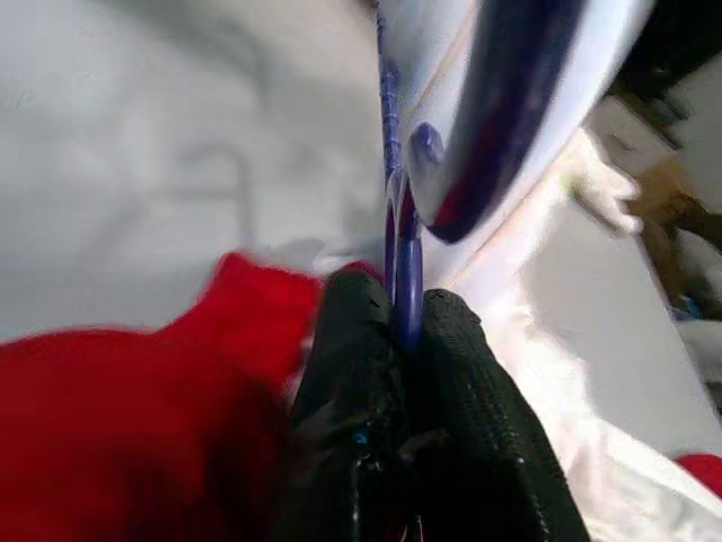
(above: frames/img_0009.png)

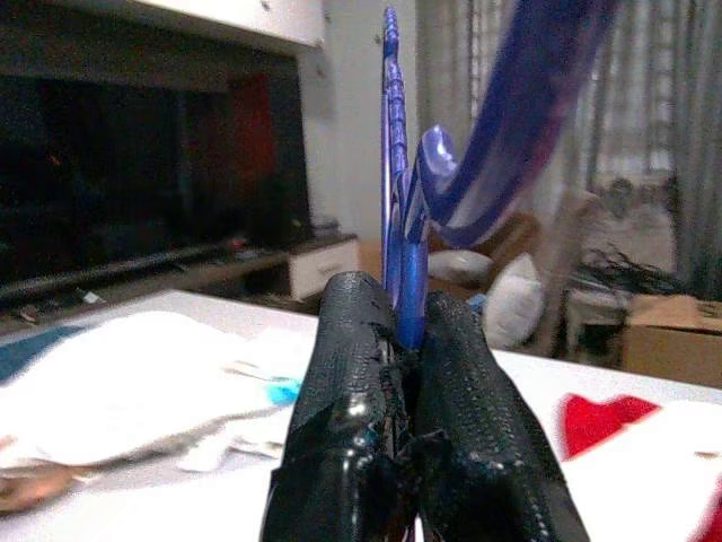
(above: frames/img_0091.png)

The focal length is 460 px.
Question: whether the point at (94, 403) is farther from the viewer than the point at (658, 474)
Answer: yes

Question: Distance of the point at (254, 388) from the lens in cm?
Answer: Roughly 50.1 cm.

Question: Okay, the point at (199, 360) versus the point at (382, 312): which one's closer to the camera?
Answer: The point at (382, 312) is closest.

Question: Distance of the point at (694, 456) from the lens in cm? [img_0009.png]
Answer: That's 36.9 cm.

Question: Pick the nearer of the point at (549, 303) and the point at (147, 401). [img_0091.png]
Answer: the point at (147, 401)

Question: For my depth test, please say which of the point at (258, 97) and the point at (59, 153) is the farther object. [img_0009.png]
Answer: The point at (258, 97) is more distant.

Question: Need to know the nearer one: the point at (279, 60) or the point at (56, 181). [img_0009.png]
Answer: The point at (56, 181) is nearer.

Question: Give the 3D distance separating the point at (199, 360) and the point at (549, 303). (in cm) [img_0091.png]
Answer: Close to 96.3 cm.

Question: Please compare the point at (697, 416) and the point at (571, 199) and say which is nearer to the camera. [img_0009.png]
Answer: That would be the point at (697, 416).

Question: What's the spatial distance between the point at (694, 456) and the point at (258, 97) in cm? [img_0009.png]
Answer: About 43.1 cm apart.

